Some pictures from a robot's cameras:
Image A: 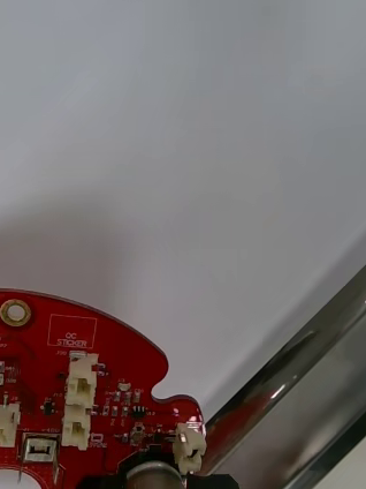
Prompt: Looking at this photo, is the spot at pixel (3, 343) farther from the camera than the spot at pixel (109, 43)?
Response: No

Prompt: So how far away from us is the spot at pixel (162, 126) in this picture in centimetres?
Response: 12 cm

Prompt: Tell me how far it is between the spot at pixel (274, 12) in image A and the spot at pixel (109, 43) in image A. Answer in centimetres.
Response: 5 cm

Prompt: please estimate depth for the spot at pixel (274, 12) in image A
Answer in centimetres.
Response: 13 cm

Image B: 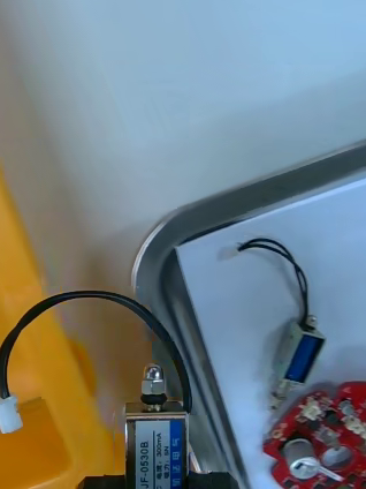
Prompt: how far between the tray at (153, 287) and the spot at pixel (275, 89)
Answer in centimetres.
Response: 11 cm

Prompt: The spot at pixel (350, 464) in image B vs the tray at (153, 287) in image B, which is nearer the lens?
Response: The tray at (153, 287) in image B

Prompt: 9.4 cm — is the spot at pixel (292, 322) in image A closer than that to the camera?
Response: No

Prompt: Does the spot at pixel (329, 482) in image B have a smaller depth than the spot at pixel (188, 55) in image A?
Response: No

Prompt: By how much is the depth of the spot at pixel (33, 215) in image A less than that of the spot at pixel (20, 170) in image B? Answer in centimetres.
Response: 9 cm

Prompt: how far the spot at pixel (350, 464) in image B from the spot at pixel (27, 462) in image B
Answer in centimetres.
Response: 19 cm

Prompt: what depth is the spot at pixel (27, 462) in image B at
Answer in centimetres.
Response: 19 cm

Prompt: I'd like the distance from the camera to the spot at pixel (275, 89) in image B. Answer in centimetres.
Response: 23 cm

